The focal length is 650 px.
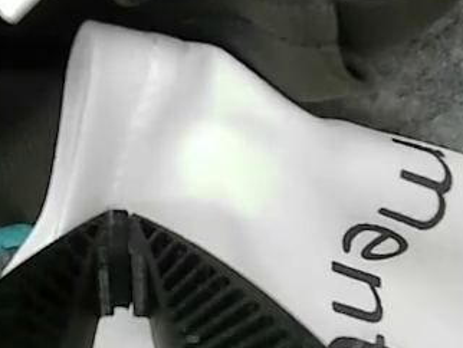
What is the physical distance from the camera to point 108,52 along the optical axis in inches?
4.64

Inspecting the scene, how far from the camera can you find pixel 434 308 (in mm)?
154

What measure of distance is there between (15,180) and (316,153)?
0.062 metres

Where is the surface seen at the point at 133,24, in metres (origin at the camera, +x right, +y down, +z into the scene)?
(-0.019, -0.029, 0.122)

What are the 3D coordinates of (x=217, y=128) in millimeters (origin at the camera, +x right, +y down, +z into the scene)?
(-3, -9, 132)

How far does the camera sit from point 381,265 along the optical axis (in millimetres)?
150

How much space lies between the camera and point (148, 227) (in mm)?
121

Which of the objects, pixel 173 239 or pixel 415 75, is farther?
pixel 415 75

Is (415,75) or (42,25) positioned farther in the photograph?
(415,75)

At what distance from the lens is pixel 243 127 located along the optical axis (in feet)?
0.435

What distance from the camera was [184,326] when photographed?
0.308 ft

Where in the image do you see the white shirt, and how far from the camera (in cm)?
(289,217), 14.1 cm

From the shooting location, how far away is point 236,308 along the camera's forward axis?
98 millimetres

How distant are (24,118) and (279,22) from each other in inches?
1.91

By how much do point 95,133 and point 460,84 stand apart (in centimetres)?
8.7

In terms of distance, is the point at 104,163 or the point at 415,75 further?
the point at 415,75

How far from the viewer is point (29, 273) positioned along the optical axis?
0.332 ft

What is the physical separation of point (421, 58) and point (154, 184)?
70 mm
